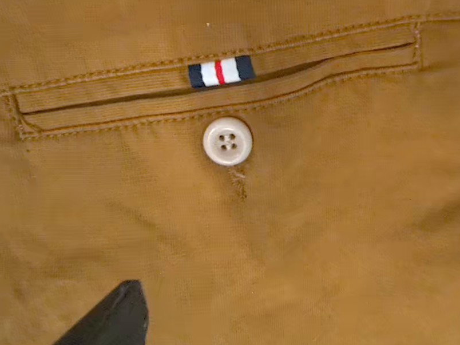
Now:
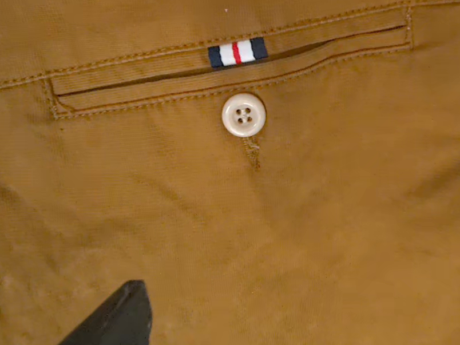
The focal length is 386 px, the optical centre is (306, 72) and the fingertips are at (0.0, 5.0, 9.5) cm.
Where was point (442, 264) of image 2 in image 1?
[449, 303]
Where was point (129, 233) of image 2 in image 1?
[102, 264]
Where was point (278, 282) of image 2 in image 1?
[267, 318]
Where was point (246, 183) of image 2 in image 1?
[231, 214]
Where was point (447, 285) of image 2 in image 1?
[453, 325]
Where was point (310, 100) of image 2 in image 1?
[302, 125]
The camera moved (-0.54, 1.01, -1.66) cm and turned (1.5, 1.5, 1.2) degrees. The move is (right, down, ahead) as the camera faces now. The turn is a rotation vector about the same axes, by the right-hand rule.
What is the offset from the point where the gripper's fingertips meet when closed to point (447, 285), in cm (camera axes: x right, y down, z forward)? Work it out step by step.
Same point in image 1: (453, 325)
Lens distortion: small
Without the rotation = (453, 325) rotated by (-1.5, -1.5, -1.2) degrees = (449, 334)
Disparity in y = 334 − 285 = 49 px
Pixels from centre = 334 − 72 = 262 px
Depth = (focal length × move down − pixels from centre × move ahead) / disparity = (386 × 1.01 − 262 × (-1.66)) / 49 = (389.86 − (-434.92)) / 49 = 824.78 / 49 = 16.8 cm
Right of the camera ≈ 6.1 cm
Down from the camera ≈ 8.7 cm
Offset = (right, down, depth) − fingertips = (6.1, 8.7, 16.8) − (0.0, 5.0, 9.5) = (6.1, 3.7, 7.3) cm
Between the fingers? no
